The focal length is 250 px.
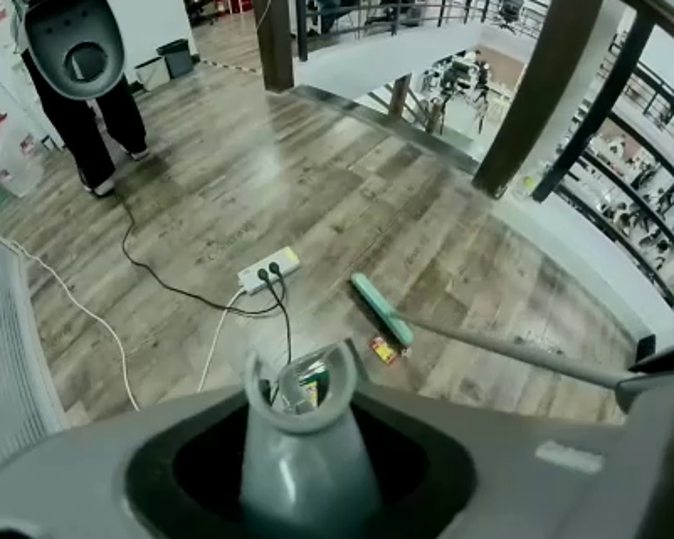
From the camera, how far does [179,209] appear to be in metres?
0.93

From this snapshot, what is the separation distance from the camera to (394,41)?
6.857 feet

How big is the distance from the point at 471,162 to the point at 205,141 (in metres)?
1.43

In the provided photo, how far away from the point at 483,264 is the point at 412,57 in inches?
117.40

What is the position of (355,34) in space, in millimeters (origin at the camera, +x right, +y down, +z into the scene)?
(293, -2353, 2021)

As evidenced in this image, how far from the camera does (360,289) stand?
0.71 meters

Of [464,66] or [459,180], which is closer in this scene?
[459,180]

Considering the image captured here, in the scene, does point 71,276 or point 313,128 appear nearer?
point 71,276

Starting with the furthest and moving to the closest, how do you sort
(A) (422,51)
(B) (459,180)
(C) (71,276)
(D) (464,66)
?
(D) (464,66)
(A) (422,51)
(B) (459,180)
(C) (71,276)

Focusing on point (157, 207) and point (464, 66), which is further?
point (464, 66)

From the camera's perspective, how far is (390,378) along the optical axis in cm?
71.8

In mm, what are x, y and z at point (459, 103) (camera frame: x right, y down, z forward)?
(2928, -3700, 5043)

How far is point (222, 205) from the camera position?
3.142 ft

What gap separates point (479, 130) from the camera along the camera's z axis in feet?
14.68

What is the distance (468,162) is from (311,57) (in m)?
1.39

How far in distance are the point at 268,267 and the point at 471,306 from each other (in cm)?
69.8

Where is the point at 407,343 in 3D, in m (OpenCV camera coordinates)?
(0.194, 0.199, 0.684)

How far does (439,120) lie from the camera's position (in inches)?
182.34

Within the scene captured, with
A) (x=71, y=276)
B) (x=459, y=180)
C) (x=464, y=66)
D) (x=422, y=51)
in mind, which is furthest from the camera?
(x=464, y=66)

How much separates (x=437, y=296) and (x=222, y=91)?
190.3 centimetres

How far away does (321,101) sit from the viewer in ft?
4.67

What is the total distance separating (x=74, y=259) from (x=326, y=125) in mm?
1445

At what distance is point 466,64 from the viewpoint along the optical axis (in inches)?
223.05
